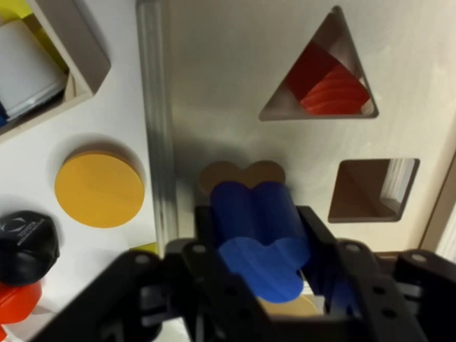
**If the image were rotated 90 degrees counterclockwise, would the blue clover-shaped block seen at (260,233) be above or below the orange disc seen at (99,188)?
[A] below [B] above**
[B] above

**To line the orange disc up vertically with the blue clover-shaped block seen at (260,233) in the picture, must the orange disc slide to the left?
[A] yes [B] no**
[B] no

**If a photographer sorted just the blue clover-shaped block seen at (260,233) and the orange disc into near and far layers, would the orange disc go in the foreground or the background?
[A] the background [B] the foreground**
[A] the background

